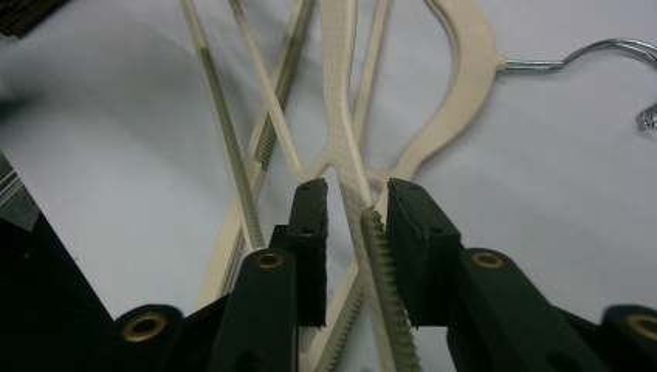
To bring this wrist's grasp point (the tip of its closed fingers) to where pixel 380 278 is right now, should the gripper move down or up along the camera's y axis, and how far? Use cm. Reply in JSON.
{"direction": "down", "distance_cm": 1.8}

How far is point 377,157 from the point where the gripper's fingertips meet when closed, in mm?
75

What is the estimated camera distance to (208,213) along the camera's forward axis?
0.191 m

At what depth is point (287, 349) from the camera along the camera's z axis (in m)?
0.048

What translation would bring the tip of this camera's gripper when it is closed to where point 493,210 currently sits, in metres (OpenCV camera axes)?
(0.070, 0.005, 0.047)

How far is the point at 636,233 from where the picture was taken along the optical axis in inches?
5.63

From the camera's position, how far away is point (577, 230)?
14.8 cm

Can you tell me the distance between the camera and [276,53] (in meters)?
0.229

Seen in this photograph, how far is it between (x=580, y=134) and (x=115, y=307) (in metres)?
0.256

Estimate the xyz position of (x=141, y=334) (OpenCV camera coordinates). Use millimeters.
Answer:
(-31, 25, 56)

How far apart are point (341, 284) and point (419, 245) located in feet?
0.300

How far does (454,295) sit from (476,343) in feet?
0.041

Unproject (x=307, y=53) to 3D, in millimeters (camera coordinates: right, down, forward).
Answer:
(-13, -87, 223)

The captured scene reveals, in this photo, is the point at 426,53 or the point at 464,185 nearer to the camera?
the point at 464,185

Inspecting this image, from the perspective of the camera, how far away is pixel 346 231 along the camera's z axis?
0.170 m

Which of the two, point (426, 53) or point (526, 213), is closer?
point (526, 213)

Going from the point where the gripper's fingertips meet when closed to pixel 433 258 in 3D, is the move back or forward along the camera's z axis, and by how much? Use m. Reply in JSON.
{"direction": "back", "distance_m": 0.039}

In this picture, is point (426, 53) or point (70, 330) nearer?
point (426, 53)

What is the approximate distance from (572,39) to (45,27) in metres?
0.411

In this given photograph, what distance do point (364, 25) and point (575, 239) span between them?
0.172 m

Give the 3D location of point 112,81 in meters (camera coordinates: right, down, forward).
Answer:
(-0.164, -0.079, 0.254)

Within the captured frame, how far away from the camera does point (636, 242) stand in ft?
0.465

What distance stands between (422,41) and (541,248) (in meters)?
0.136

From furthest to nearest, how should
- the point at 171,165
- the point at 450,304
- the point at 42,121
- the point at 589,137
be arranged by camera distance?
1. the point at 42,121
2. the point at 171,165
3. the point at 589,137
4. the point at 450,304

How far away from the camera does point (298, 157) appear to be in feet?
0.630

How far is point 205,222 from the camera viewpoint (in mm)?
189

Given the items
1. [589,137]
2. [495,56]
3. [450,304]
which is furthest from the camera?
[495,56]
